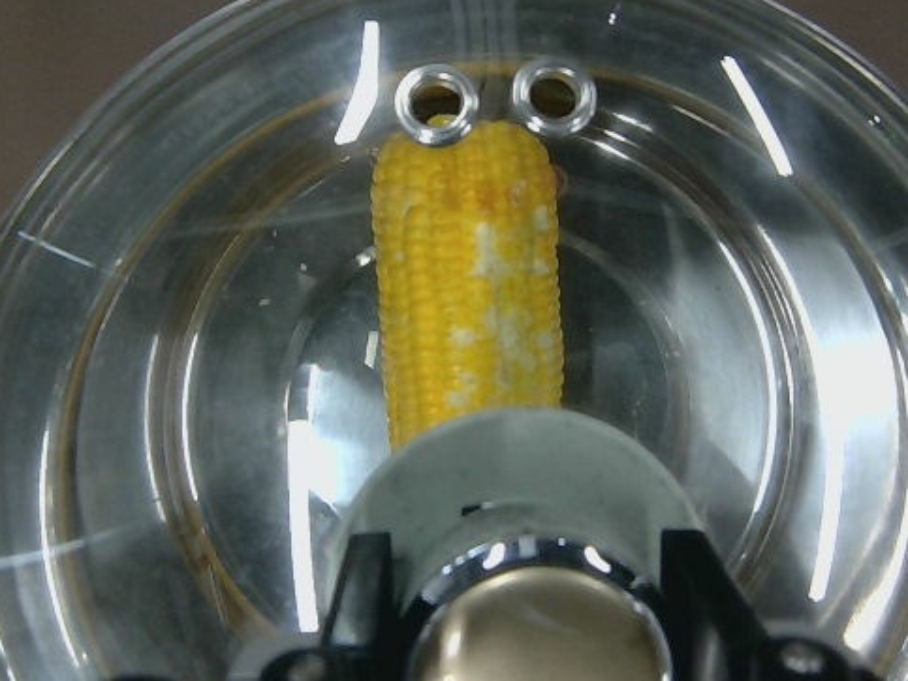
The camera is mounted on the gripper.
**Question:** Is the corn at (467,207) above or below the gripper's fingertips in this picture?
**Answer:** above

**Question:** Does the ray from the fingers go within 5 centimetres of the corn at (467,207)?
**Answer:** no

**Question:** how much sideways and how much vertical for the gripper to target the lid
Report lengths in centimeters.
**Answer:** right: 7.4 centimetres, up: 3.9 centimetres

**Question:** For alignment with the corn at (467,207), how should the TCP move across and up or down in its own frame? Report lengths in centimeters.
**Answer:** left: 1.0 centimetres, up: 6.4 centimetres

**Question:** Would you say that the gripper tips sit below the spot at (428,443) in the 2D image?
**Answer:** yes

